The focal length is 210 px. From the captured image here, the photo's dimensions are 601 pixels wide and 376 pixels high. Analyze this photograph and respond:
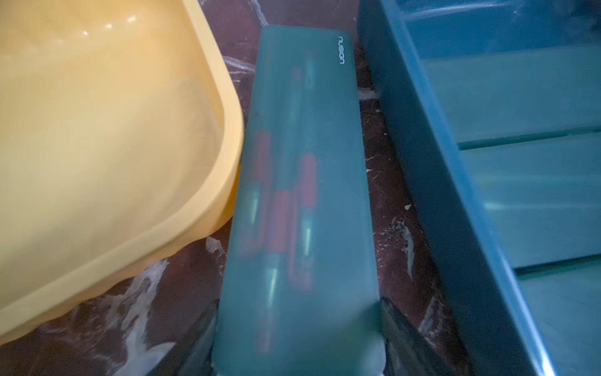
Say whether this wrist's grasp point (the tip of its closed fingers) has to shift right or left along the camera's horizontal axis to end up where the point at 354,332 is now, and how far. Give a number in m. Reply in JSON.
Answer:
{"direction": "right", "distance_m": 0.022}

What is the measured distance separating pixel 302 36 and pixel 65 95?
8.19 inches

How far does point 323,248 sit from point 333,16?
22.8 centimetres

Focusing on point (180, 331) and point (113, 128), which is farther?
point (113, 128)

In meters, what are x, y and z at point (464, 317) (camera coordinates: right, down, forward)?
(0.089, 0.066, 0.113)

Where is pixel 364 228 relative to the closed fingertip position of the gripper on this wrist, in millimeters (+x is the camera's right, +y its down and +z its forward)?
(32, -31, 8)

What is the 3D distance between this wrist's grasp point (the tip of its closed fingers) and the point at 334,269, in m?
0.022

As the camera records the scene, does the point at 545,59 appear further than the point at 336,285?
Yes

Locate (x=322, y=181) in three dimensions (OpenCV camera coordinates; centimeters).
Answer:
(1.2, -0.3, 11.1)

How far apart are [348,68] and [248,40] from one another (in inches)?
4.85

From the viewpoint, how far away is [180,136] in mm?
170

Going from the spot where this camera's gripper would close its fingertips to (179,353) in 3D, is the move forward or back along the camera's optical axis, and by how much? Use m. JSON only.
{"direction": "back", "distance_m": 0.035}

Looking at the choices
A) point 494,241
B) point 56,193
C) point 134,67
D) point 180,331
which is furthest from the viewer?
point 134,67

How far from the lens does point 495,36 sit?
0.204 metres

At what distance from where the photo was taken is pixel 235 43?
0.208 meters

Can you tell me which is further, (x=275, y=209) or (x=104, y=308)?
(x=104, y=308)

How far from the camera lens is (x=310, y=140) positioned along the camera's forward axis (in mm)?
120

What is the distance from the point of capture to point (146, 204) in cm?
15.5

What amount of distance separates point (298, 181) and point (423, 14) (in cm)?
22.4

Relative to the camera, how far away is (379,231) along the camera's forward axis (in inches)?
6.11

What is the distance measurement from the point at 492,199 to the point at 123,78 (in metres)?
0.297

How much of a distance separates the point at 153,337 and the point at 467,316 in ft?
0.607

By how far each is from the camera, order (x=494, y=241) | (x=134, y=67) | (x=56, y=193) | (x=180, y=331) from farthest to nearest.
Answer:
1. (x=134, y=67)
2. (x=56, y=193)
3. (x=180, y=331)
4. (x=494, y=241)

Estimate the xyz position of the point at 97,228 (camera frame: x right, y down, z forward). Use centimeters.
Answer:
(-14.5, 2.8, 15.0)

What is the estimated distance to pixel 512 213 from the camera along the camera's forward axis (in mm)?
127

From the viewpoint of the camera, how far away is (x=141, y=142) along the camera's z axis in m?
0.169

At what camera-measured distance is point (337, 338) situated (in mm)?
86
